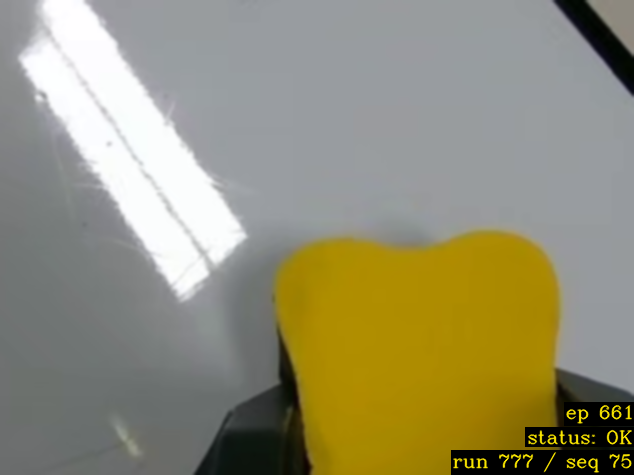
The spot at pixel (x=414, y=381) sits 0.086m from the camera.
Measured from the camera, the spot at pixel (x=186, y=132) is 0.121m away.
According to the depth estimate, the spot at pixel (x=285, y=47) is 0.126m from the camera.
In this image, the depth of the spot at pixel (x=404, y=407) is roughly 0.085m.
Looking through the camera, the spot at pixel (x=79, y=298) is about 0.111m away.
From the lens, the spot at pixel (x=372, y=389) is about 0.086m away.
